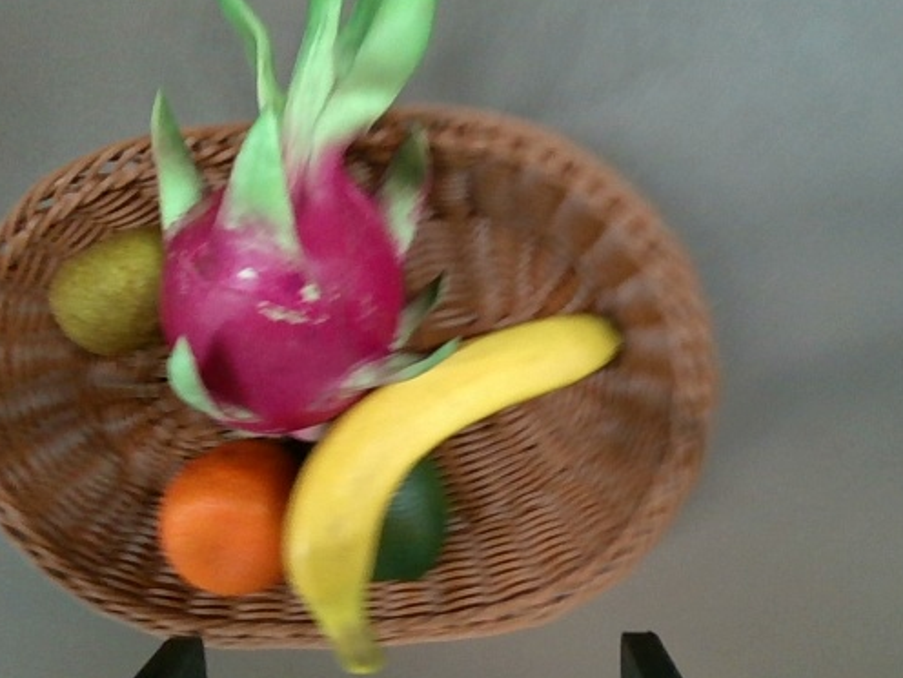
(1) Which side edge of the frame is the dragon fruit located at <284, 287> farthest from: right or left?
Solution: Right.
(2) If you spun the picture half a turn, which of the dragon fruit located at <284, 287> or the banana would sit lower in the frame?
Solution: The dragon fruit.
